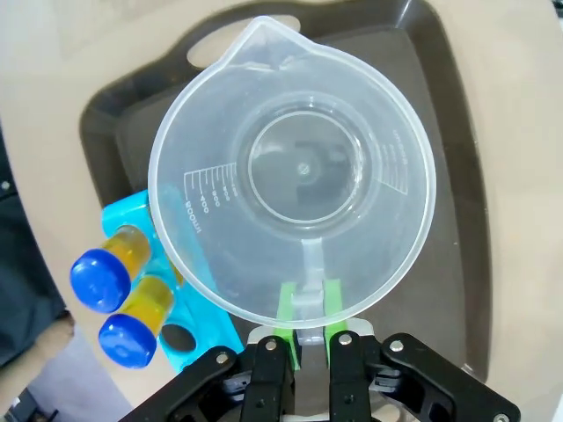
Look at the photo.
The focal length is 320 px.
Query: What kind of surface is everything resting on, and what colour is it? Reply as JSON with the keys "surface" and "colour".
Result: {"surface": "table", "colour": "beige"}
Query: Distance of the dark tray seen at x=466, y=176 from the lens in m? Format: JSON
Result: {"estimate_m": 0.216}
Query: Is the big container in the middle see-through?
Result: Yes, it is made of clear, see-through plastic.
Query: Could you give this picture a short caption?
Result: Robot gripper holding a clear measuring beaker
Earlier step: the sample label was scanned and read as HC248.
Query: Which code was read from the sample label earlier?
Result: HC248
